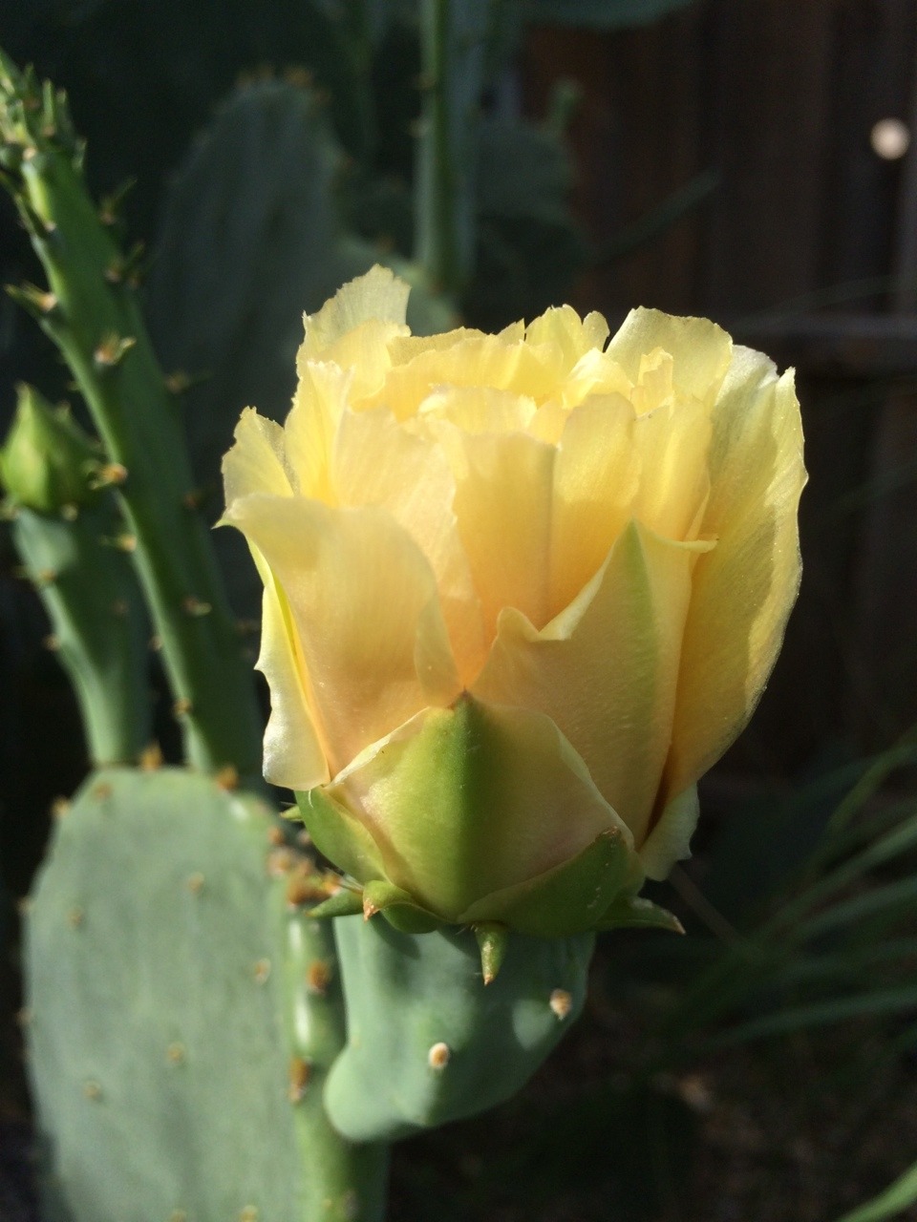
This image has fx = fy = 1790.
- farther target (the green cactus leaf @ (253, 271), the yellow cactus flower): the green cactus leaf
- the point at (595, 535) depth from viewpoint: 7.1 inches
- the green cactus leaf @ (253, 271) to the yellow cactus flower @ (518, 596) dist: 10.8 inches
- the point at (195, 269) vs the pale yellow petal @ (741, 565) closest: the pale yellow petal @ (741, 565)
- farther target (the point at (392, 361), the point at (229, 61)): the point at (229, 61)
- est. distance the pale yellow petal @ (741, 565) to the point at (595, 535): 0.6 inches
